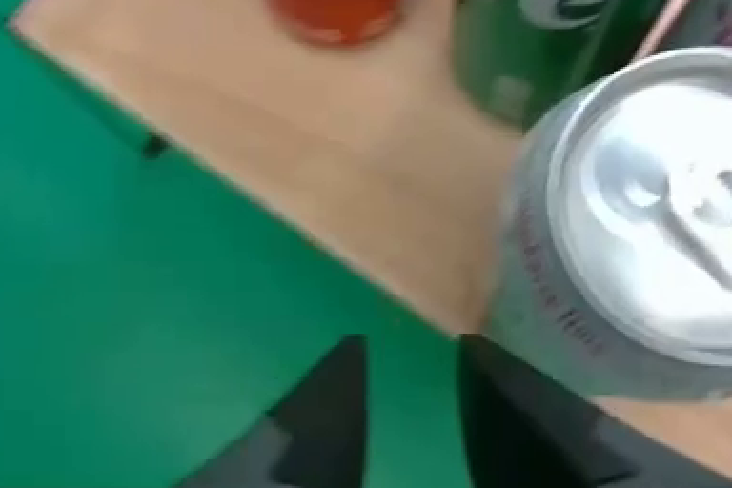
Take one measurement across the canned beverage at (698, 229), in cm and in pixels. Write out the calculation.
Real size ≈ 5.9 cm
Endpoints: (671, 399), (728, 49)
Size in pixels = √((728 - 671)² + (399 - 49)²) = 355 px
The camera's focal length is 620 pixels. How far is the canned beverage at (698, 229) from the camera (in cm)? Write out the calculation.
Distance from the camera = focal length × real size / size in pixels = 620 × 5.9 / 355 = 10.3 cm
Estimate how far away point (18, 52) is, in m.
0.426
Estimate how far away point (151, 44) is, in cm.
25.3
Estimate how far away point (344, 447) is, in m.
0.068
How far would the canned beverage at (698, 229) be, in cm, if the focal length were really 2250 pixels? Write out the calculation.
Distance from the camera = focal length × real size / size in pixels = 2250 × 5.9 / 355 = 37.4 cm
